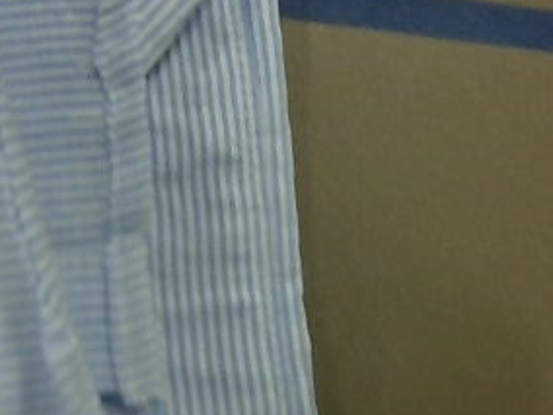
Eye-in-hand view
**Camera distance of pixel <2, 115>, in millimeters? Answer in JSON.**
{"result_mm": 174}

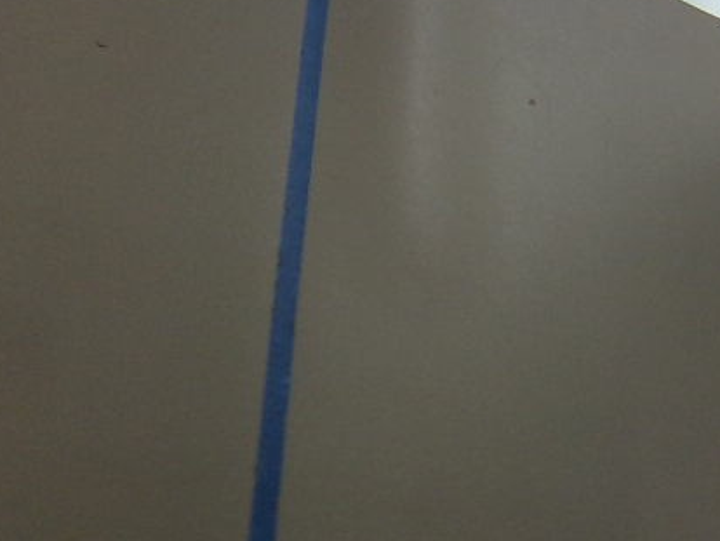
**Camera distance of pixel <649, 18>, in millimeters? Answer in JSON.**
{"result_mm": 484}

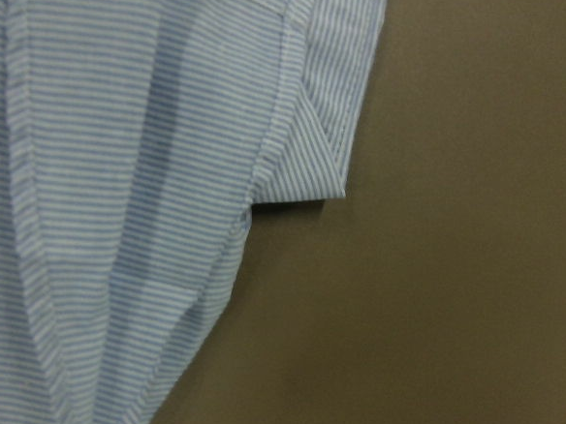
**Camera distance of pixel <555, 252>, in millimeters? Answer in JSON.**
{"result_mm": 222}

